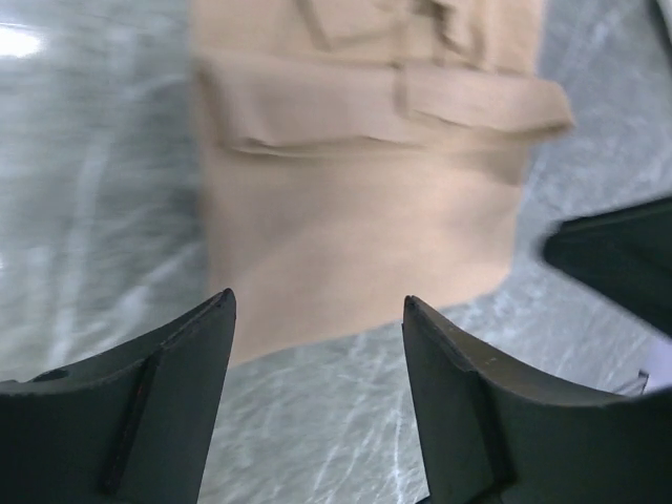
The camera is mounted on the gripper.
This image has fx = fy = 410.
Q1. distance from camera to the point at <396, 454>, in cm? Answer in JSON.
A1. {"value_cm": 35.8}

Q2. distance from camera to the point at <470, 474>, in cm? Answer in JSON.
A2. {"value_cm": 7.6}

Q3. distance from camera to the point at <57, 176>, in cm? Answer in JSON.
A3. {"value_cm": 16.5}

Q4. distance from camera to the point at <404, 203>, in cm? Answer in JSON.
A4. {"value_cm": 25.5}

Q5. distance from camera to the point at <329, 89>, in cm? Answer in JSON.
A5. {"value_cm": 21.2}

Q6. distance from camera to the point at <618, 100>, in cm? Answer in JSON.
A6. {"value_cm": 36.3}

